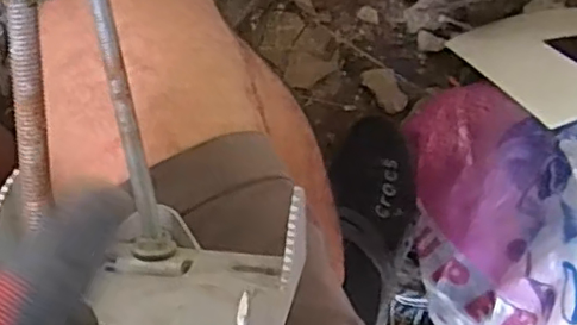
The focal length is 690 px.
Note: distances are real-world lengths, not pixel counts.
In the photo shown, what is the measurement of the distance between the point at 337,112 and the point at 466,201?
0.201 metres

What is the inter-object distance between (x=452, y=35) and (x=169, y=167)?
0.611 m

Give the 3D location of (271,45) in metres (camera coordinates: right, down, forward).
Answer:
(-0.022, -0.144, 0.841)

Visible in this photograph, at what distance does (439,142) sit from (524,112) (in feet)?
0.317

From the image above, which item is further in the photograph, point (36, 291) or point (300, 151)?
point (300, 151)

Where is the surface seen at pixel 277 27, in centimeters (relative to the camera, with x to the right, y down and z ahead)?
(-1.5, -16.8, 85.4)

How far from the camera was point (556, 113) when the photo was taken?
2.256ft

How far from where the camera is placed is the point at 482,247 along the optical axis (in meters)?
0.701

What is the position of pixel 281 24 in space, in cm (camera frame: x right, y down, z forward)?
(-1.0, -17.3, 85.8)

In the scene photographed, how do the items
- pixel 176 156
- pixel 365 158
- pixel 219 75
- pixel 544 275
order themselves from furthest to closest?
pixel 365 158, pixel 544 275, pixel 219 75, pixel 176 156

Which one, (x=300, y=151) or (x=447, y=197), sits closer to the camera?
(x=300, y=151)

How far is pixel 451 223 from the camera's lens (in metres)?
0.718

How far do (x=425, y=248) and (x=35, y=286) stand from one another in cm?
63.9

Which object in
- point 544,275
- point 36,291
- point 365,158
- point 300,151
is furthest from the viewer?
point 365,158

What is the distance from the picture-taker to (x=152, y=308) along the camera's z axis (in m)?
0.226

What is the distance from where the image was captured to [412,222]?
776 millimetres

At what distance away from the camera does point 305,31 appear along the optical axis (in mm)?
854

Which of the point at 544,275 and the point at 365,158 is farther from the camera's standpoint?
the point at 365,158

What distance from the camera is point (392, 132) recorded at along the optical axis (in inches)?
32.26

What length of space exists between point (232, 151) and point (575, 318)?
369 millimetres

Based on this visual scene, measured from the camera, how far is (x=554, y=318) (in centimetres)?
63.1

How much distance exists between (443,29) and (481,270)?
32.1 centimetres

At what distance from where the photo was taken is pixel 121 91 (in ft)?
0.790
